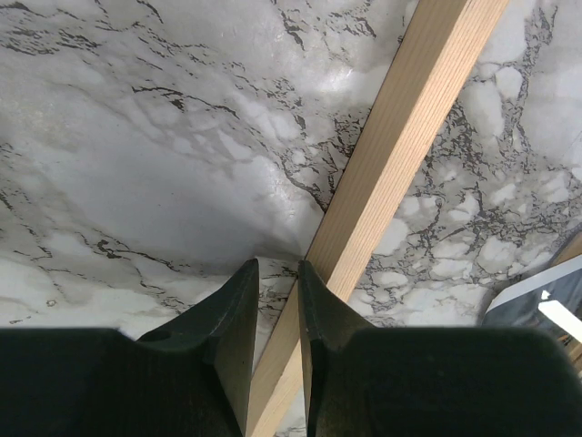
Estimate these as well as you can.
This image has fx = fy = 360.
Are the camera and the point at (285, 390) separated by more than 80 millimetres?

yes

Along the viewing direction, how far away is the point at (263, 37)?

roughly 10.4 centimetres

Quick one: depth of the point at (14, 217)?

roughly 10.7 centimetres

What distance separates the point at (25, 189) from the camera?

roughly 10.4 centimetres

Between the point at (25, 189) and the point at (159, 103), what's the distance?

roughly 4.7 centimetres

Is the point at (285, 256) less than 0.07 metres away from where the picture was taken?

no

